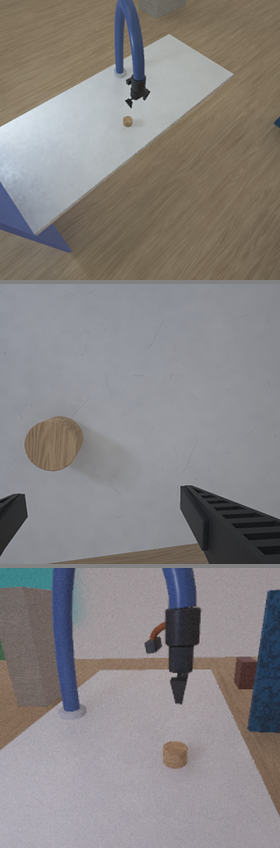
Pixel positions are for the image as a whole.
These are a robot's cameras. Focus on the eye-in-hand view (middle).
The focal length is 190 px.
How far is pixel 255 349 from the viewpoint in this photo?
23.1 centimetres

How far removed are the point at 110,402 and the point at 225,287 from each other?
173mm

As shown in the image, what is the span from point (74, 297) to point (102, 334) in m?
0.046

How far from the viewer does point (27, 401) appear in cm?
21.0

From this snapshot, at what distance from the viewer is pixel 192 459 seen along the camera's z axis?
245 millimetres

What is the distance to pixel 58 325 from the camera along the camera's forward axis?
0.201 m

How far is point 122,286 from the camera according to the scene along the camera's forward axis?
203mm

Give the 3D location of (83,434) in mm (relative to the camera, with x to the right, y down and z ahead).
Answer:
(-67, 12, 224)

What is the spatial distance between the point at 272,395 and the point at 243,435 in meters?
0.057

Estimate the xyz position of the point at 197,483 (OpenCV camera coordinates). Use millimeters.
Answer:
(71, 74, 251)

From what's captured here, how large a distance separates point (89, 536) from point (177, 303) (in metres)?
0.296

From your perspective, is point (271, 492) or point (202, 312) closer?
point (202, 312)

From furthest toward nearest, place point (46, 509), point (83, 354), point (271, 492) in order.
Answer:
point (271, 492) > point (46, 509) > point (83, 354)

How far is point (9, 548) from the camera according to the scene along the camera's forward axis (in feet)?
0.779

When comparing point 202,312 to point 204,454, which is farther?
point 204,454

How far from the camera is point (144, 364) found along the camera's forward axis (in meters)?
0.219

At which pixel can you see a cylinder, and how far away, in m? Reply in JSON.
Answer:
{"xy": [53, 443], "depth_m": 0.185}

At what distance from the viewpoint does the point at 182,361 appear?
224mm
